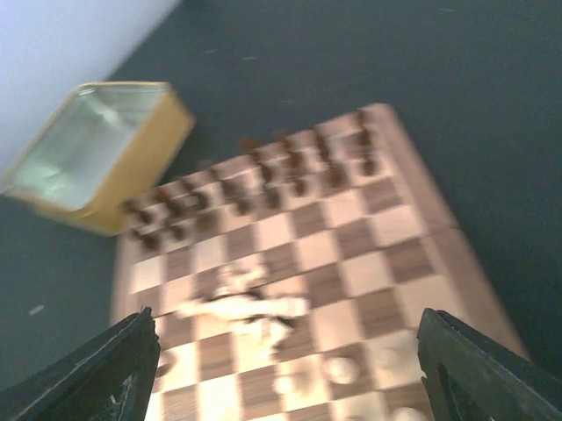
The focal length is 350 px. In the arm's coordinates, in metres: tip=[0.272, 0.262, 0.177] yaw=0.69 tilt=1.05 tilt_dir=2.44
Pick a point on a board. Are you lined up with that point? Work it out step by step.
Board: at (375, 249)
Going straight down, the gripper lands at: (357, 385)
Offset right in the image ≈ 0.023 m
Offset up in the image ≈ 0.089 m
Image right, in the arm's axes = (cos(yaw), sin(yaw)) = (cos(0.69), sin(0.69)) = (0.771, 0.637)
Image up, in the arm's axes = (-sin(yaw), cos(yaw)) = (-0.637, 0.771)
Move = offset right * image right + offset up * image up = 0.023 * (0.771, 0.637) + 0.089 * (-0.637, 0.771) = (-0.039, 0.083) m
Target = tip + move = (0.272, 0.262) + (-0.039, 0.083) = (0.233, 0.345) m
Length of the move = sqrt((-0.039)^2 + 0.083^2) = 0.092 m
Lined up (within 0.02 m)? 0.092 >= 0.02, so no
